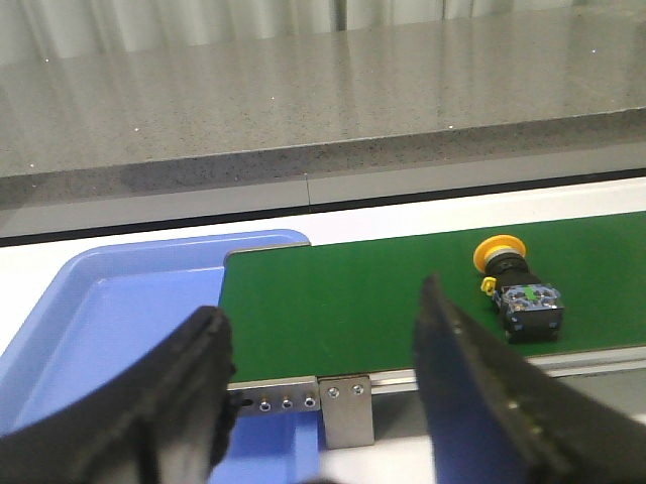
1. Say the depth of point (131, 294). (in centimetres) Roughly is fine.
Approximately 52 centimetres.
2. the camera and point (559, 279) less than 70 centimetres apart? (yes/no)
Yes.
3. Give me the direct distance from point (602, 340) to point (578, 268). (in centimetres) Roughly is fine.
Approximately 7 centimetres.
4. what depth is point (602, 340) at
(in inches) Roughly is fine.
Approximately 13 inches.
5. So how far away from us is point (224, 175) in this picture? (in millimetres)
Approximately 607 millimetres.
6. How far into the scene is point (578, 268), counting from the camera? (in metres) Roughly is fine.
Approximately 0.39 metres.
